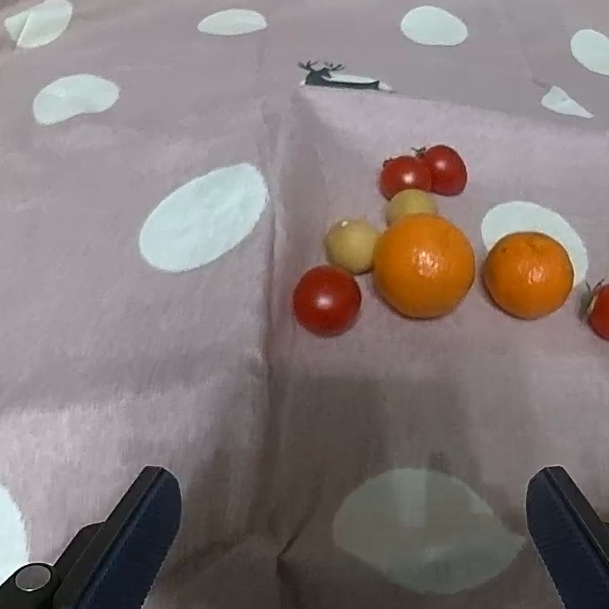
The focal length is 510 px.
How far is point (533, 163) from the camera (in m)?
0.312
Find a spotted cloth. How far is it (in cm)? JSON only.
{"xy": [43, 296], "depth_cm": 20.5}
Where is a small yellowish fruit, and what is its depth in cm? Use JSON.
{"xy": [348, 243], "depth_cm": 23.4}
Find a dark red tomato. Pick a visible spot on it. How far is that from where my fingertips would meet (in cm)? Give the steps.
Where the fingertips would meet: at (354, 465), depth ≈ 13.1 cm
Dark red tomato: at (325, 303), depth ≈ 20.6 cm
Ahead = object depth − fingertip depth = 20.6 − 13.1 = 7.5 cm
Right of the fingertips ≈ -1.2 cm
Down from the fingertips ≈ -4.6 cm
Straight-line distance = √(ahead² + right² + down²) = √(7.5² + (-1.2)² + (-4.6)²) = 8.9 cm
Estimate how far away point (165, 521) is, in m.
0.101
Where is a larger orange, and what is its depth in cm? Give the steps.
Pixel: (422, 255)
Edges: (424, 213), (424, 318)
Span in pixels = 318 − 213 = 105 px
Physical span ≈ 4.5 cm
Depth = focal length × physical span ÷ span in pixels = 510 × 4.5 ÷ 105 = 21.9 cm
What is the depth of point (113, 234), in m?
0.231
